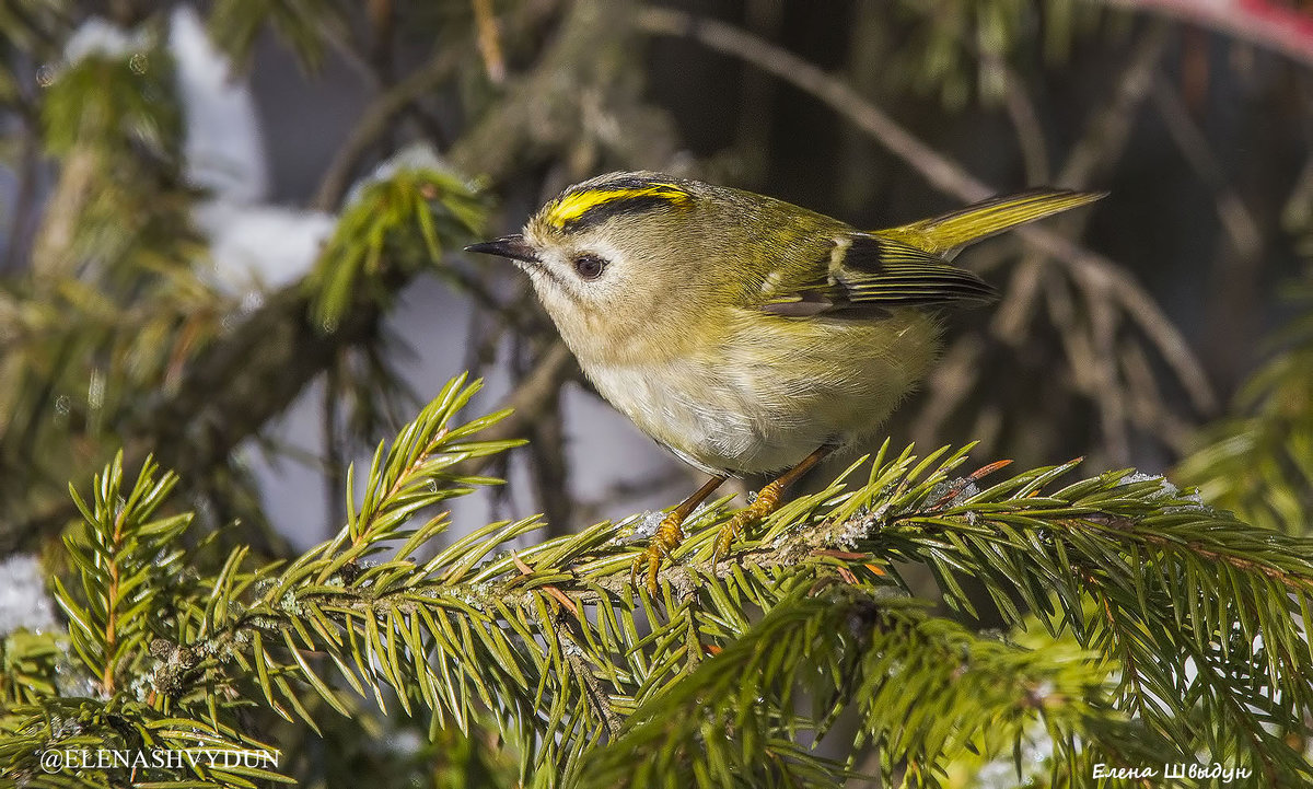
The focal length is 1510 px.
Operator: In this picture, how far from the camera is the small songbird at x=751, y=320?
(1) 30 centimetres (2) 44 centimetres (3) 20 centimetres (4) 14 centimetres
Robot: (3) 20 centimetres
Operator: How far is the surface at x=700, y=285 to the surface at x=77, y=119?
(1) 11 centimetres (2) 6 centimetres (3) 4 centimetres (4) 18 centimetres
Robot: (1) 11 centimetres
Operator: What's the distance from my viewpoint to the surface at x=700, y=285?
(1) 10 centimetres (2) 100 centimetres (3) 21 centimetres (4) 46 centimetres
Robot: (3) 21 centimetres
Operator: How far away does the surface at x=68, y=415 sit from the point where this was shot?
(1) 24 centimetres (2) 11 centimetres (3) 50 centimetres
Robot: (1) 24 centimetres
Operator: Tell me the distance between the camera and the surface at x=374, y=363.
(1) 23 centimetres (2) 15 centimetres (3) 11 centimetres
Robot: (1) 23 centimetres
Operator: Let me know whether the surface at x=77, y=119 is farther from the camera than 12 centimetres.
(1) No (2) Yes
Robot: (2) Yes
